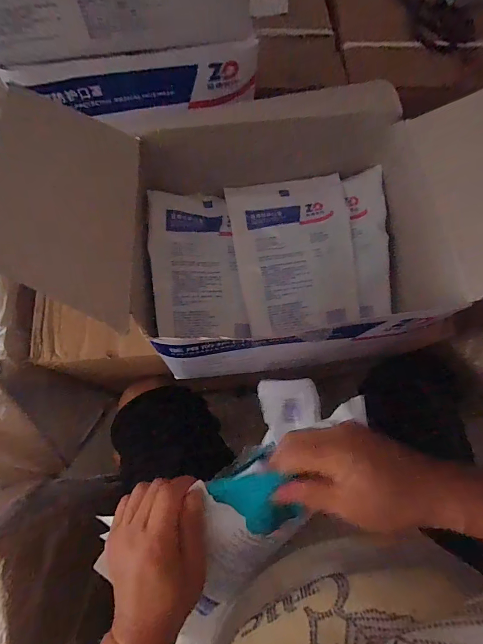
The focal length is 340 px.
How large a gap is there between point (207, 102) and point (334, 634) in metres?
0.50

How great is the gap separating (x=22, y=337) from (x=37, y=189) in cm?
17.7

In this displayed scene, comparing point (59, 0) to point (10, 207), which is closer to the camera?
point (59, 0)

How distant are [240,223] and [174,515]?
280 mm

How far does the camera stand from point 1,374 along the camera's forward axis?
40.2cm

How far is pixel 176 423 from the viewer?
51.5 centimetres

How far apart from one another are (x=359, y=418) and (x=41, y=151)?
0.42m

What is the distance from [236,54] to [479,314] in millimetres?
492

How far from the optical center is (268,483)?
0.874 ft

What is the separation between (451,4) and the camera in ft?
2.04

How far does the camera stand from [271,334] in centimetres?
34.9

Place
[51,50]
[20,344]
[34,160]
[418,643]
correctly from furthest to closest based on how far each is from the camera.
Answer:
[20,344] → [34,160] → [51,50] → [418,643]

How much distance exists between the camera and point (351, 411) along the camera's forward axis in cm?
32.4

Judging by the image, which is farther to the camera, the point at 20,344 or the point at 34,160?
the point at 20,344

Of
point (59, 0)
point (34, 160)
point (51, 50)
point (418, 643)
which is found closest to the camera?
point (418, 643)

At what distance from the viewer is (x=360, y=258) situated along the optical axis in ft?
1.24

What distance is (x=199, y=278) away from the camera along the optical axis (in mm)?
355

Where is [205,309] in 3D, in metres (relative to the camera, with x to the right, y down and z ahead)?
(-0.037, -0.012, 0.349)

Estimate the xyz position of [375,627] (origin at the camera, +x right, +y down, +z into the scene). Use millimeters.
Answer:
(84, 190, 214)

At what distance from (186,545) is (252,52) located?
46.2cm

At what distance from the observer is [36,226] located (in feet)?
1.24

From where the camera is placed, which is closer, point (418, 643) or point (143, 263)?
point (418, 643)

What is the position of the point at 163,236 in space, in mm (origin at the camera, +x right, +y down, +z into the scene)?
(-81, -88, 356)
